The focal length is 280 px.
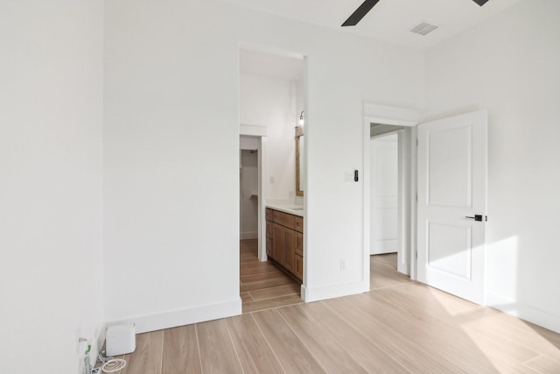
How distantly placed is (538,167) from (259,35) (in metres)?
2.90

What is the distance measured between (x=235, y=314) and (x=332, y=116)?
2278 mm

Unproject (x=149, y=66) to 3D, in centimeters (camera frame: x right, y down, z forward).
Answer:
(-112, -104, 240)

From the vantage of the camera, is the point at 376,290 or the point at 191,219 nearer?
the point at 191,219

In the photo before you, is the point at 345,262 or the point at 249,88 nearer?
the point at 345,262

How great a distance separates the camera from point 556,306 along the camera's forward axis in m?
2.40

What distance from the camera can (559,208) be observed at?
2410 millimetres

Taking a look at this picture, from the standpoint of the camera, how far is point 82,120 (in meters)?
1.74

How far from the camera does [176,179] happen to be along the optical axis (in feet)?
8.14

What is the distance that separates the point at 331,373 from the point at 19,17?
240cm

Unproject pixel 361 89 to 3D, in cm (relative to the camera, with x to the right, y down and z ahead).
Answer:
(96, -114, 327)

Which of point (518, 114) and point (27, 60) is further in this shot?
point (518, 114)

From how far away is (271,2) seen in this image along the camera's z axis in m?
2.66

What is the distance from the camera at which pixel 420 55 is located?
12.0 feet

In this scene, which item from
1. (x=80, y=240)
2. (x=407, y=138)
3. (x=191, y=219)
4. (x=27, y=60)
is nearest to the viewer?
(x=27, y=60)

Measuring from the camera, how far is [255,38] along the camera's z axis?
9.12 feet

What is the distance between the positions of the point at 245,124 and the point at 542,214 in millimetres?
3688

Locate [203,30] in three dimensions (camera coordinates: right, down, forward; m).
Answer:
(-0.71, -1.45, 2.58)

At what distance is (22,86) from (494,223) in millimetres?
3743

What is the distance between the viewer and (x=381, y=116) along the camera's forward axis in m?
3.35

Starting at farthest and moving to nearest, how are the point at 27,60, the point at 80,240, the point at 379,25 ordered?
the point at 379,25, the point at 80,240, the point at 27,60

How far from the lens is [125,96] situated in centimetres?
232

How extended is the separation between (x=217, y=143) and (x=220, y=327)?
1651mm
